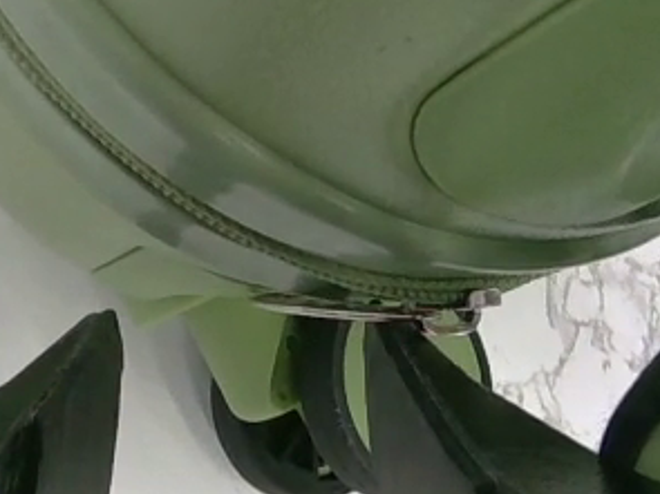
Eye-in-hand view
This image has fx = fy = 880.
the spot at (251, 472) distance from lens: 0.222 meters.
the spot at (522, 483) or the spot at (417, 369) in front: The spot at (522, 483).
the spot at (544, 7) camera depth: 0.076 meters.
the spot at (124, 10) vs the spot at (66, 153) nearer: The spot at (124, 10).
the spot at (72, 385) distance from viewpoint: 0.108 meters.
the spot at (72, 385)–the spot at (251, 472) distance: 0.121 meters.
